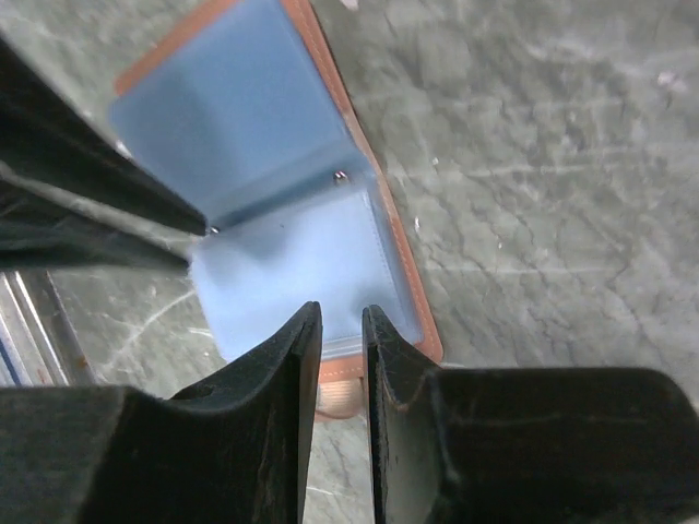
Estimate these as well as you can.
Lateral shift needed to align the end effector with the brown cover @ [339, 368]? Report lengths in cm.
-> Left: 0.5 centimetres
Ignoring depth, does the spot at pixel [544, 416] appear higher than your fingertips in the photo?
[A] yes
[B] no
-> [B]
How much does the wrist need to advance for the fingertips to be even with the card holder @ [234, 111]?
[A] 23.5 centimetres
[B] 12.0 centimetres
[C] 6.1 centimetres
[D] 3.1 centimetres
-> [C]
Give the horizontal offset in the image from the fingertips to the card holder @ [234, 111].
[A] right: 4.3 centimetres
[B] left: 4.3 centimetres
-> [B]
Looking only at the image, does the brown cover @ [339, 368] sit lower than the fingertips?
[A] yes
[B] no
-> [A]
